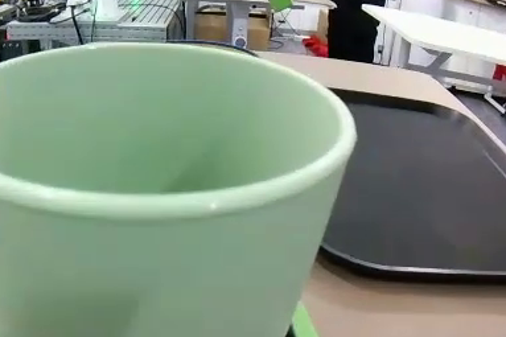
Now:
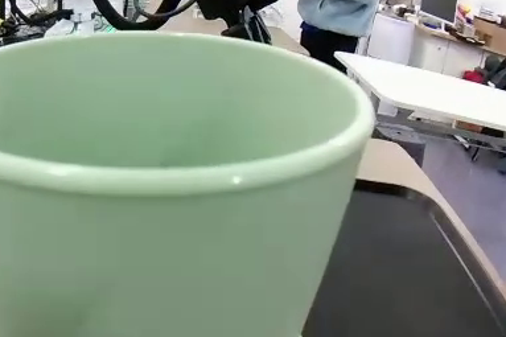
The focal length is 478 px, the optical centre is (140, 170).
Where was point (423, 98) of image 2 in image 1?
[453, 43]
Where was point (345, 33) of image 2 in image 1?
out of view
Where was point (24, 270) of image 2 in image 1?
on the gripper
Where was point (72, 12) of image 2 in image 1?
out of view
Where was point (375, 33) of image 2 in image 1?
out of view
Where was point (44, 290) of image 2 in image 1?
on the gripper
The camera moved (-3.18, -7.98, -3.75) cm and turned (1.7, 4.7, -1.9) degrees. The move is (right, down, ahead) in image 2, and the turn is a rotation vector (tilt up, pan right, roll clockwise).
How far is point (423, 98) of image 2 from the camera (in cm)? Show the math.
Match in image 1: (453, 43)
Lens distortion: too large to triangulate
Estimated depth: about 115.9 cm
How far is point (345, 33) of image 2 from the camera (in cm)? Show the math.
Match in image 1: out of view, so can't triangulate
Estimated depth: about 156.7 cm
